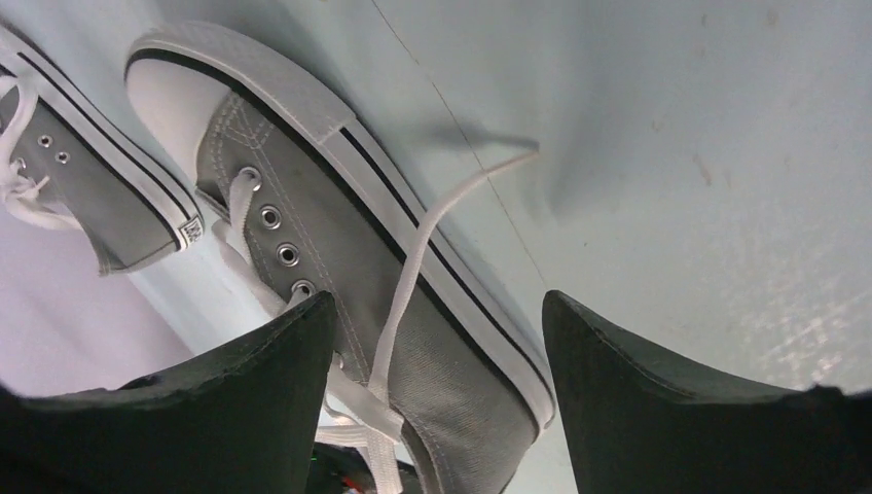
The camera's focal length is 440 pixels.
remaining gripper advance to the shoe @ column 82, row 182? 0.146 m.
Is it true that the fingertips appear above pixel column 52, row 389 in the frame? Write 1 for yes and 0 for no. 1.
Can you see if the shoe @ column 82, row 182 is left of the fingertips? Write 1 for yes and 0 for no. 1
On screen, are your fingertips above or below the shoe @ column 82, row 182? Below.
